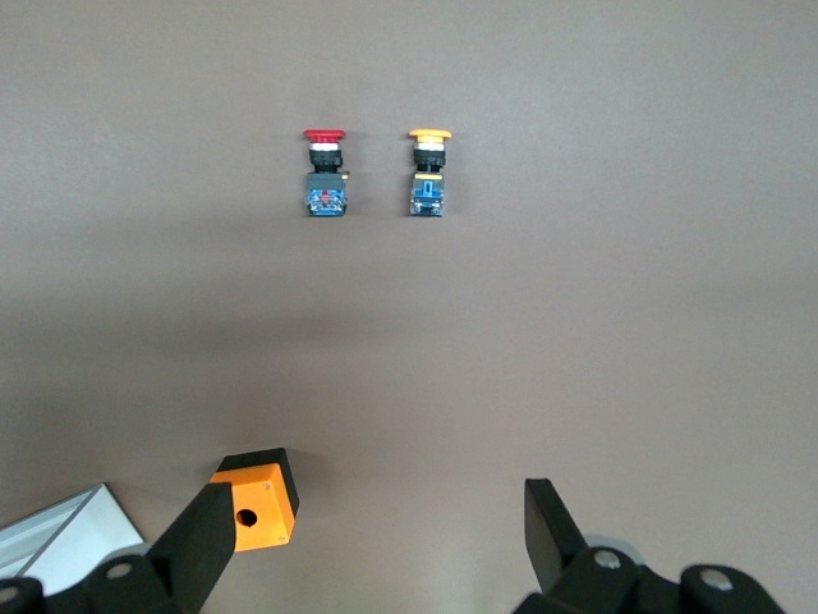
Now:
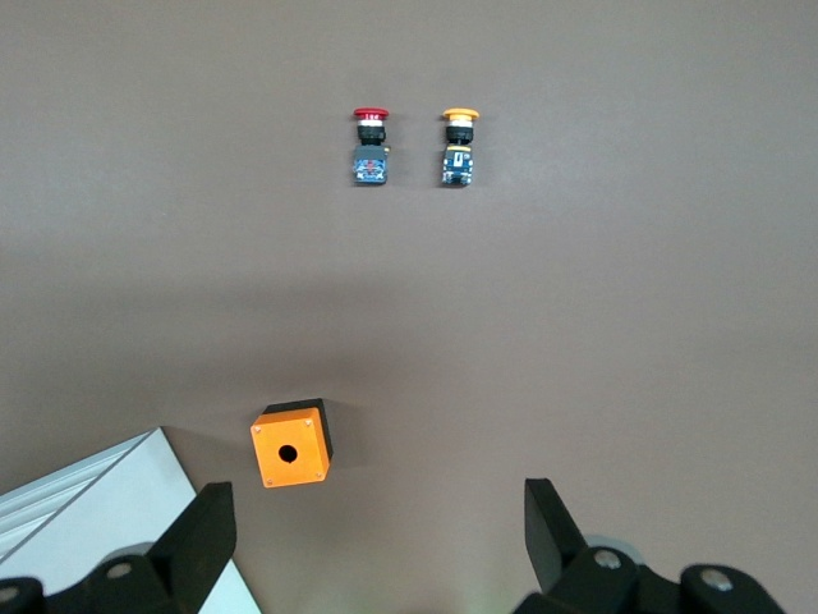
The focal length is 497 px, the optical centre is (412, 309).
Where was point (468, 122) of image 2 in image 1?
[439, 144]
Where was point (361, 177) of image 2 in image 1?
[315, 209]
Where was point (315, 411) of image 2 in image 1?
[275, 467]
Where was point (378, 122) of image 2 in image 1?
[334, 145]
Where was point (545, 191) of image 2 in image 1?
[528, 218]
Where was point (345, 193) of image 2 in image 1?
[299, 225]
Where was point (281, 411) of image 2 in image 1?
[238, 467]
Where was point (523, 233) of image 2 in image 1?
[504, 266]
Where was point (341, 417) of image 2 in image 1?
[306, 466]
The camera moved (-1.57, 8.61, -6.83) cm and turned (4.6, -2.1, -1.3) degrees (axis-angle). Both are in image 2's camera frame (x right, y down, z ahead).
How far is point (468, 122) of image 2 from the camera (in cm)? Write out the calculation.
Match in image 1: (439, 144)
Lens distortion: small
Corrected for the turn = (439, 144) rotated by (-4.6, 2.1, 1.3) degrees = (460, 188)
Parallax in y = 188 - 122 = 66 px
Pixels from centre = 188 - 309 = -121 px
Depth = (focal length · move down - pixels from centre · move ahead) / parallax = (497 · 8.61 - (-121) · (-6.83)) / 66 = (4279.17 - 826.43) / 66 = 3452.74 / 66 = 52.3 cm
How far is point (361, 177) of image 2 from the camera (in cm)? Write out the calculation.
Match in image 1: (315, 209)
Lens distortion: small
Corrected for the turn = (315, 209) rotated by (-4.6, 2.1, 1.3) degrees = (337, 249)
Parallax in y = 249 - 177 = 72 px
Pixels from centre = 249 - 309 = -60 px
Depth = (focal length · move down - pixels from centre · move ahead) / parallax = (497 · 8.61 - (-60) · (-6.83)) / 72 = (4279.17 - 409.8) / 72 = 3869.37 / 72 = 53.7 cm
